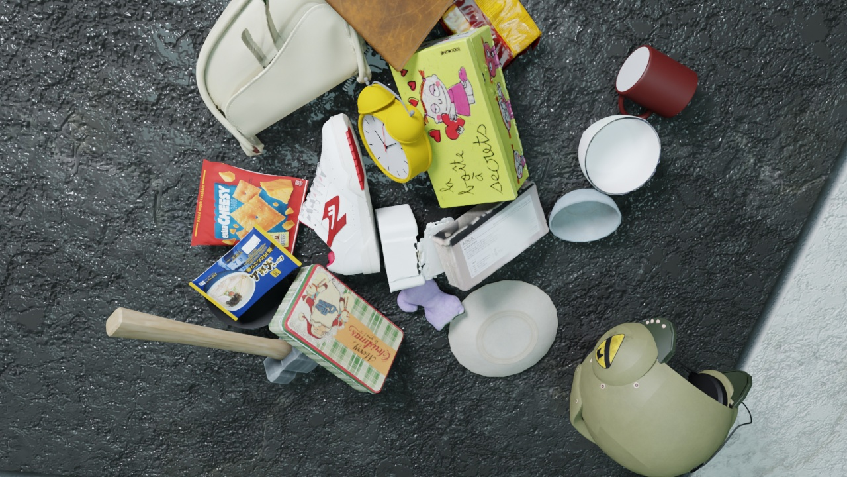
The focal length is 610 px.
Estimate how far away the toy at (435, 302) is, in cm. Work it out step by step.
Edge pixels: (404, 289), (449, 322)
Actual size ≈ 9.1 cm
Size in pixels = √((449 - 404)² + (322 - 289)²) = 56 px
Distance from the camera = focal length × actual size / size in pixels = 610 × 9.1 / 56 = 99.1 cm
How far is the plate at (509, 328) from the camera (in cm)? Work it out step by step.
Edge pixels: (449, 328), (557, 328)
Actual size ≈ 18.2 cm
Size in pixels = 557 - 449 = 108 px
Distance from the camera = focal length × actual size / size in pixels = 610 × 18.2 / 108 = 102.8 cm
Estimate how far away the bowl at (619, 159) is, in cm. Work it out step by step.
Edge pixels: (578, 154), (660, 154)
Actual size ≈ 12.2 cm
Size in pixels = 660 - 578 = 82 px
Distance from the camera = focal length × actual size / size in pixels = 610 × 12.2 / 82 = 90.8 cm
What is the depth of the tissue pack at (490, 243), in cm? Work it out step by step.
Edge pixels: (442, 268), (540, 202)
Actual size ≈ 17.4 cm
Size in pixels = √((540 - 442)² + (268 - 202)²) = 118 px
Distance from the camera = focal length × actual size / size in pixels = 610 × 17.4 / 118 = 89.9 cm
